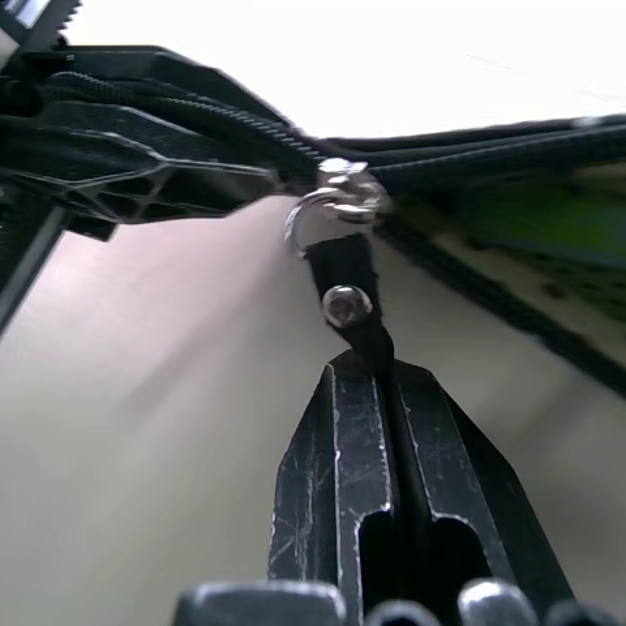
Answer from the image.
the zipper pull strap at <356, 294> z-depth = 8.0 cm
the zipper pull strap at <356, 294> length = 2.0 cm
